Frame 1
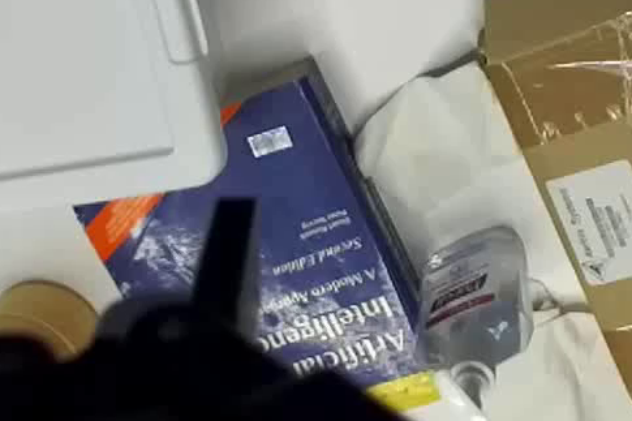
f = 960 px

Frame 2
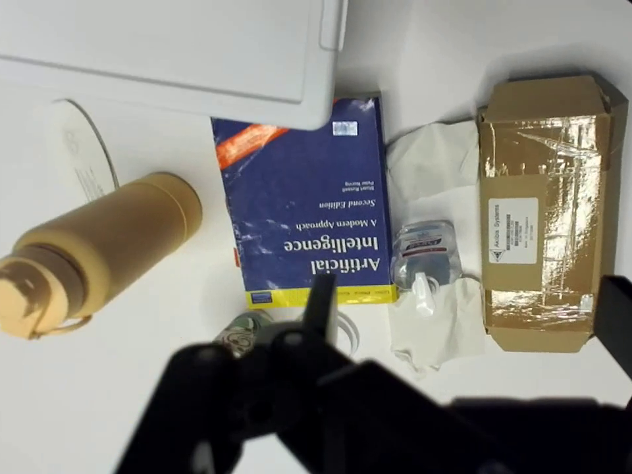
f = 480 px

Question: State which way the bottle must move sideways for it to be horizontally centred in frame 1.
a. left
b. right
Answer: a.

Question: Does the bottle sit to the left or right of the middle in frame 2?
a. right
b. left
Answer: b.

